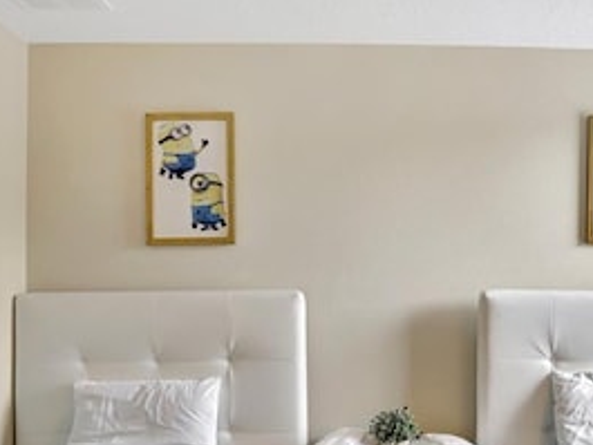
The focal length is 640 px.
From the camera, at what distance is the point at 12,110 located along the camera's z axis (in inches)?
123

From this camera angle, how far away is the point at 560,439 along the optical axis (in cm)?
241

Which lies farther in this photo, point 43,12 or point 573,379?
point 43,12

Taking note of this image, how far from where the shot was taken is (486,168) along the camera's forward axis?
2897 mm

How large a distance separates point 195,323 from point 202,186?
0.63 meters

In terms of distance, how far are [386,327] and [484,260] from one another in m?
0.55

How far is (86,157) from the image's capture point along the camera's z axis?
3174 mm

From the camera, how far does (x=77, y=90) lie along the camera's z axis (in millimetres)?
3205

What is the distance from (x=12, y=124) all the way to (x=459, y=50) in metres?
2.00

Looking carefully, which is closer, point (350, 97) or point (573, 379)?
point (573, 379)

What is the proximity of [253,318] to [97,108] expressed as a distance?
121 centimetres

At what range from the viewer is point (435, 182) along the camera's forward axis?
2.92 meters

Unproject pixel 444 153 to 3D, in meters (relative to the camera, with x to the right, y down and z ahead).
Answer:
(0.70, -0.32, 2.93)

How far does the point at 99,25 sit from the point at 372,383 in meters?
1.93

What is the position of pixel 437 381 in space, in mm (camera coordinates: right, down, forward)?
(648, 726, 2797)

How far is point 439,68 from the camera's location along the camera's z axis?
2972 millimetres

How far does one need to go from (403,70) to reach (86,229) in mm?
1616

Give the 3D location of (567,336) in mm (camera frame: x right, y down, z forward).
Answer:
(1176, 491, 2579)

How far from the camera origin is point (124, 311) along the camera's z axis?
2908mm

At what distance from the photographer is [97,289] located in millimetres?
3099
